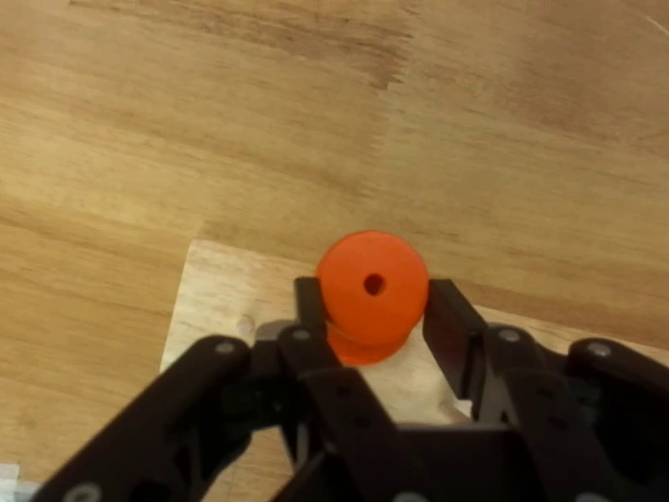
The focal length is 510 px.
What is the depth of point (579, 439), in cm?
8.3
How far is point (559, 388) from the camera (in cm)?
9.7
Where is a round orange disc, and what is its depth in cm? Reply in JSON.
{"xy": [372, 276], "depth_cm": 16.3}
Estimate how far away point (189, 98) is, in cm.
20.3
